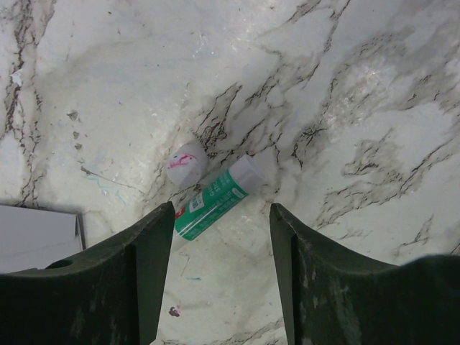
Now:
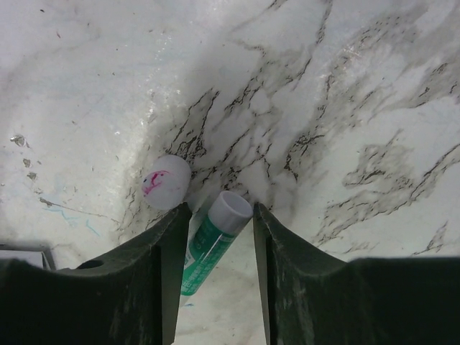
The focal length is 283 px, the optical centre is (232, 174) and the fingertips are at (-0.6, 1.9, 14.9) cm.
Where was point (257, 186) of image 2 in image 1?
[267, 170]
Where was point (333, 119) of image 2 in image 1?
[335, 116]
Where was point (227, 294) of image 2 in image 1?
[232, 271]
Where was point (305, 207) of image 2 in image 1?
[308, 192]
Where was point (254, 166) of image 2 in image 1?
[265, 151]
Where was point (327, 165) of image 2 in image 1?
[328, 155]
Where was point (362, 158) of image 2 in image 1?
[359, 151]
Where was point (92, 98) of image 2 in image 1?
[138, 84]
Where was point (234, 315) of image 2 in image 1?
[237, 293]
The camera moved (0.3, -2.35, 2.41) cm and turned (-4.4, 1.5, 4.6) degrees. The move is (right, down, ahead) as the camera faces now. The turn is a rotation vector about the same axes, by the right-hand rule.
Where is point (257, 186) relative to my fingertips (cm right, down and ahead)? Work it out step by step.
In image 1: (267, 170)
Lens distortion: small
Corrected for the turn = (267, 170) rotated by (4.4, -1.5, -4.6) degrees = (258, 146)
Parallax in y = 146 - 186 = -40 px
Pixels from centre = 146 - 174 = -28 px
Depth = (focal length × move down - pixels from centre × move ahead) / parallax = (283 × (-2.35) - (-28) × 2.41) / (-40) = (-665.05 - (-67.48)) / (-40) = -597.57 / (-40) = 14.9 cm
Right of the camera = (x - centre x) × depth / focal length = (257 - 232) × 14.9 / 283 = 1.3 cm
Down from the camera = (y - centre y) × depth / focal length = (186 - 174) × 14.9 / 283 = 0.6 cm
Offset = (right, down, depth) - fingertips = (1.3, 0.6, 14.9) - (-0.6, 1.9, 14.9) = (1.9, -1.3, 0.0) cm
Between the fingers? maybe
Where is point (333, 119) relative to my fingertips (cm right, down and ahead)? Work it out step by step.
In image 1: (335, 116)
Lens distortion: small
Corrected for the turn = (335, 116) rotated by (4.4, -1.5, -4.6) degrees = (323, 86)
Parallax in y = 86 - 119 = -33 px
Pixels from centre = 86 - 174 = -88 px
Depth = (focal length × move down - pixels from centre × move ahead) / parallax = (283 × (-2.35) - (-88) × 2.41) / (-33) = (-665.05 - (-212.08)) / (-33) = -452.97 / (-33) = 13.7 cm
Right of the camera = (x - centre x) × depth / focal length = (333 - 232) × 13.7 / 283 = 4.9 cm
Down from the camera = (y - centre y) × depth / focal length = (119 - 174) × 13.7 / 283 = -2.7 cm
Offset = (right, down, depth) - fingertips = (4.9, -2.7, 13.7) - (-0.6, 1.9, 14.9) = (5.5, -4.6, -1.2) cm
Between the fingers? no
